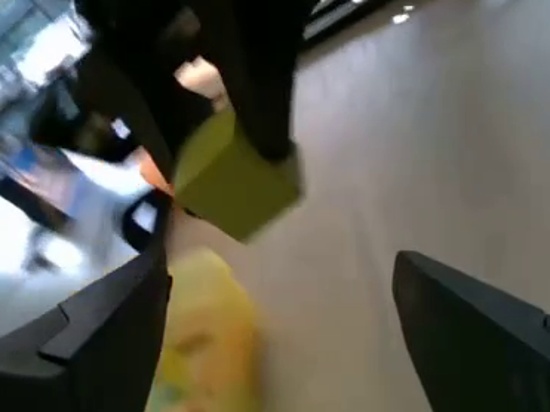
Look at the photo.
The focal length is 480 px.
**I want to know how far point (x=476, y=252) is from the camera. In cm, please.**
33 cm

**Please tell me the depth of point (x=226, y=215) as seen from the camera. In cm, please.**
15 cm

**Along the viewing direction, how far away is point (x=430, y=144)? In cm, please.**
40 cm

**Point (x=236, y=156) — depth? In cm, please.**
14 cm

**I want to know how far point (x=107, y=399) is from the camera. In cm, please.**
7 cm

**How far back from point (x=444, y=279) is point (x=60, y=263) along the optical axis? In cm, please.**
239 cm

**So how far is point (x=60, y=263) from point (x=444, y=279)? In cm, please.**
269 cm

